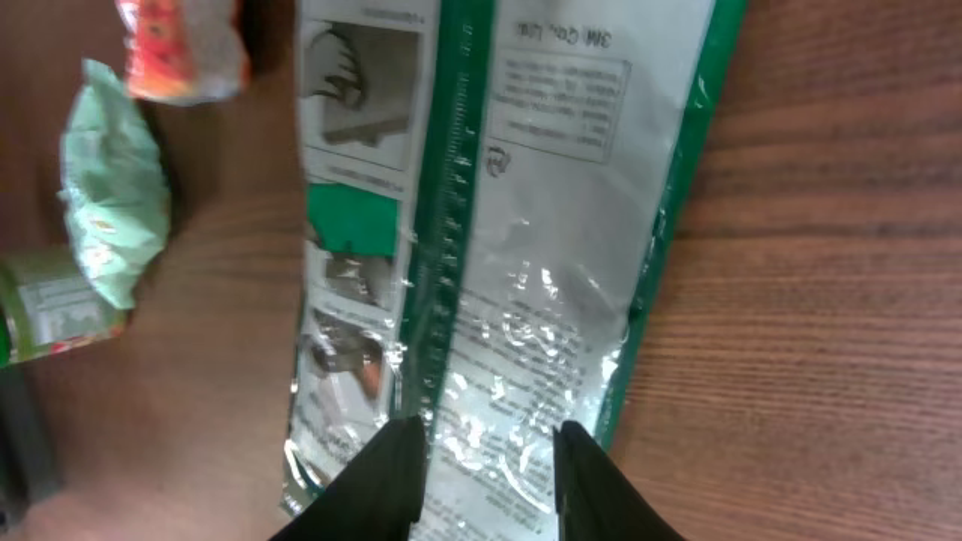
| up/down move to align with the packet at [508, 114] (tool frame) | up 5.6cm |
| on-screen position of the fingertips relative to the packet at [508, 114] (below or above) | below |
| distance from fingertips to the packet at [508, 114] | 7.8cm |
